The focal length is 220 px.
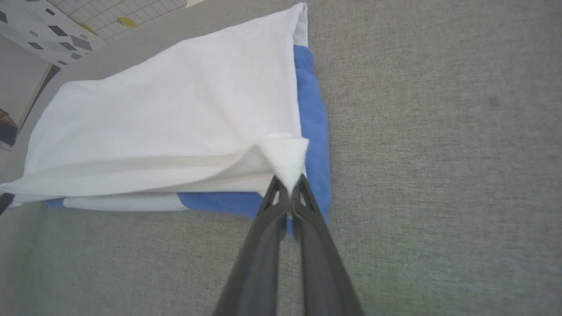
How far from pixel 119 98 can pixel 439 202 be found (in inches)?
11.86

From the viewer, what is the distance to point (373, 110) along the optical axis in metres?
0.139

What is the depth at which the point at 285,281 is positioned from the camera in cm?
12.6

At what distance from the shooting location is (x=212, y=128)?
169mm

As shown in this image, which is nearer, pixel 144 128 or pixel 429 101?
pixel 429 101

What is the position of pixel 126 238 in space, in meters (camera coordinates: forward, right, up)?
(0.179, -0.130, -0.069)

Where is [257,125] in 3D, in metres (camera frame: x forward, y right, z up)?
(0.149, -0.016, 0.022)

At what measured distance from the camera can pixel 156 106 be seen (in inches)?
8.12

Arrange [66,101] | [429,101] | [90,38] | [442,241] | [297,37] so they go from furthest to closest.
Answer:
[90,38]
[66,101]
[297,37]
[429,101]
[442,241]

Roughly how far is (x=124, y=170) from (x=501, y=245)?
25.3 centimetres

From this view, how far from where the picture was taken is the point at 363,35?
0.536 ft

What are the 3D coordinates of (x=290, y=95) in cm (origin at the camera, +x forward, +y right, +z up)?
(14.4, 0.6, 4.1)

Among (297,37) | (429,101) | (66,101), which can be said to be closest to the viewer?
(429,101)

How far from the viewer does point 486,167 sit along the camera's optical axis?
0.108 metres

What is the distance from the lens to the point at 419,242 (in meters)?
0.106

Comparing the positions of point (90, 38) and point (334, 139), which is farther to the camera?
point (90, 38)

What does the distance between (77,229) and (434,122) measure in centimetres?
31.9

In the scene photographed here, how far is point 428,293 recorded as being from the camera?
9.8 centimetres

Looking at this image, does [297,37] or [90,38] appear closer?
[297,37]

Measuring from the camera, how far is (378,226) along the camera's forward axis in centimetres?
11.5

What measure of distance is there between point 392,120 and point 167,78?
0.681 feet

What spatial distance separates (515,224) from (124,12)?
1289mm
